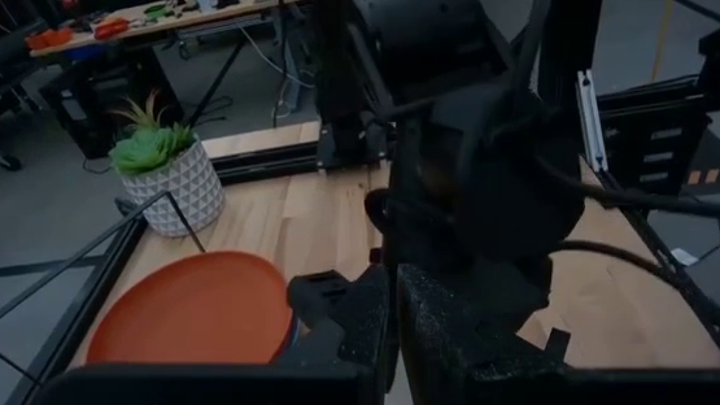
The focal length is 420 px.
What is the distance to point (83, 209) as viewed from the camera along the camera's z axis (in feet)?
8.13

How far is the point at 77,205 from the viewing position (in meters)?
2.52

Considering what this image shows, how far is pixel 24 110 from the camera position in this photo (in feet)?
12.93

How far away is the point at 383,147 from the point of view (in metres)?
0.73

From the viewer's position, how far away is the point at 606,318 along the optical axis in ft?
1.43

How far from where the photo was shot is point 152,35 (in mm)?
2720

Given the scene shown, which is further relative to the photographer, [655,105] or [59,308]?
[59,308]

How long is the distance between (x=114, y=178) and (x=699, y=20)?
4171mm

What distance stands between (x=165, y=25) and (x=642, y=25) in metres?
3.34

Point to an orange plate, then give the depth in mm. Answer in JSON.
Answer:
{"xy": [195, 308], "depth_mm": 448}

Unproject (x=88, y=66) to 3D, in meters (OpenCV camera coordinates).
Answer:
(-1.751, -0.874, 2.712)

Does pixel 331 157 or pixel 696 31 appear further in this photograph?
pixel 696 31

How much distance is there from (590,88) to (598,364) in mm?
420

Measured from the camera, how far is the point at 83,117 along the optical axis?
2773mm

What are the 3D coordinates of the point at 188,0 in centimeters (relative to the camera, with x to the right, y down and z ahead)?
(-115.8, -136.3, 285.8)

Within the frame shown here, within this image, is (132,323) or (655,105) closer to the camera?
(132,323)

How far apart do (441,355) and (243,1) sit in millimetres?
2903

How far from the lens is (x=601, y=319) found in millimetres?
436
